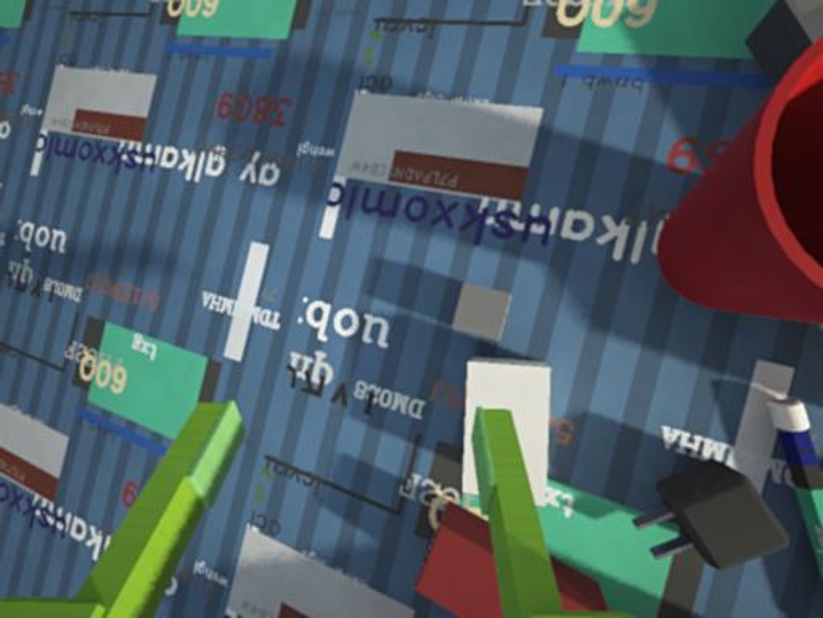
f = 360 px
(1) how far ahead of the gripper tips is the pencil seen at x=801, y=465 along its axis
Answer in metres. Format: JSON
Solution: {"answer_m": 0.017}
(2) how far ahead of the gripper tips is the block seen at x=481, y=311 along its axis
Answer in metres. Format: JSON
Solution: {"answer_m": 0.069}
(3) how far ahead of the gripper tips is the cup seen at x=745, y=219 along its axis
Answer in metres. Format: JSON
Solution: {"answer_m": 0.021}
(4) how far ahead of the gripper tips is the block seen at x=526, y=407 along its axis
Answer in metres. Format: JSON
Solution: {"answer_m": 0.035}
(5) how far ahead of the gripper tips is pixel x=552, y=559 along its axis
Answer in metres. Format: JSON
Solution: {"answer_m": 0.005}
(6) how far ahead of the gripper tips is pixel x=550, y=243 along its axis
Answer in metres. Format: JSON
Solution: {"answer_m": 0.101}
